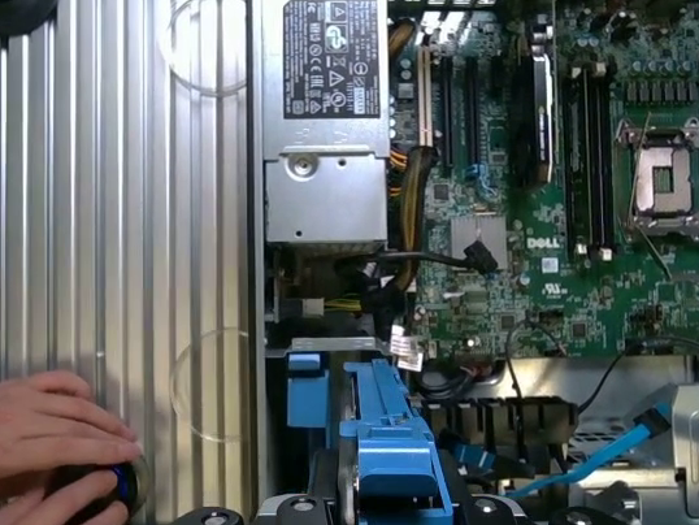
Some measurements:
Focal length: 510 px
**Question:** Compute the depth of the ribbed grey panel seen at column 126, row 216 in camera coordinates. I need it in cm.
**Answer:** 43.8

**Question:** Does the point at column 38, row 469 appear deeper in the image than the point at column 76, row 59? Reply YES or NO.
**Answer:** NO

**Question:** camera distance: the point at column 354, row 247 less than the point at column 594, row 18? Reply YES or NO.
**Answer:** YES

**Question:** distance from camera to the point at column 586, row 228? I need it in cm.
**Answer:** 40.5

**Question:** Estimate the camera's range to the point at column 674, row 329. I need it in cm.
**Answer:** 41.9

